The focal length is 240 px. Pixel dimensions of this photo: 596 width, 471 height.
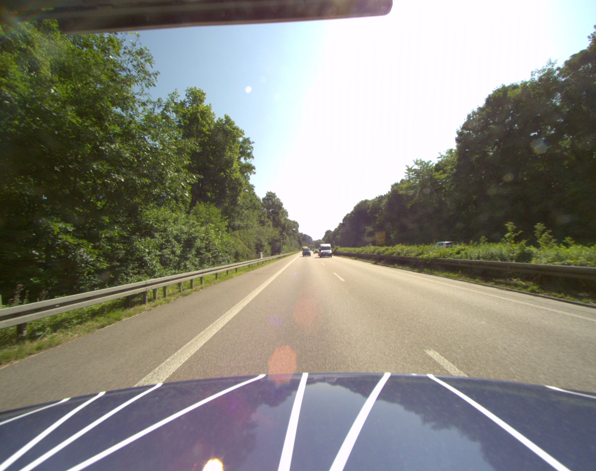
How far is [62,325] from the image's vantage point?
5501 mm

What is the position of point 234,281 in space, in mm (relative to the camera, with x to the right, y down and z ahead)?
(-3581, 2603, 13702)

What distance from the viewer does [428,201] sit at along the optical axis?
175 ft

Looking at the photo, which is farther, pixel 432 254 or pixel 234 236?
pixel 234 236

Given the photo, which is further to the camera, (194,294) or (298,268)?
(298,268)

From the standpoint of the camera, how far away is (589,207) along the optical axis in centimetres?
1976

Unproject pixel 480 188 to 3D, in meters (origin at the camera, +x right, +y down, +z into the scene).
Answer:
(24.76, -6.27, 32.61)

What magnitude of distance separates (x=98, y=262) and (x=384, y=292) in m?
9.60

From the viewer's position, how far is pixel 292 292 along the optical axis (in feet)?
30.7

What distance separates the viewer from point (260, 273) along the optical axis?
17751 mm

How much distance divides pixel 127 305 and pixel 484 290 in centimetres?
1160

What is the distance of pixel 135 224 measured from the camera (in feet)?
37.0

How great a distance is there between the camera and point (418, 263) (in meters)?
14.7

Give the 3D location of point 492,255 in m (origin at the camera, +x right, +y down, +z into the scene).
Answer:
(7.85, 0.81, 9.54)

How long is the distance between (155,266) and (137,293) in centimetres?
413

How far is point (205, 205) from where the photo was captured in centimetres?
2032

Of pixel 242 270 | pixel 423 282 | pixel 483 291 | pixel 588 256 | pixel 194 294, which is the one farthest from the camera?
pixel 242 270

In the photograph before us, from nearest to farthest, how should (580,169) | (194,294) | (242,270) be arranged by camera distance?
(194,294) < (242,270) < (580,169)

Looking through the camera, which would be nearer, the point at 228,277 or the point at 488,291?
the point at 488,291

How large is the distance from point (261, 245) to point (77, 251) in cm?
2796

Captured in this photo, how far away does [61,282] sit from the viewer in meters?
7.55

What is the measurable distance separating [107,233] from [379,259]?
21164mm

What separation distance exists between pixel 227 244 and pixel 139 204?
8.11m
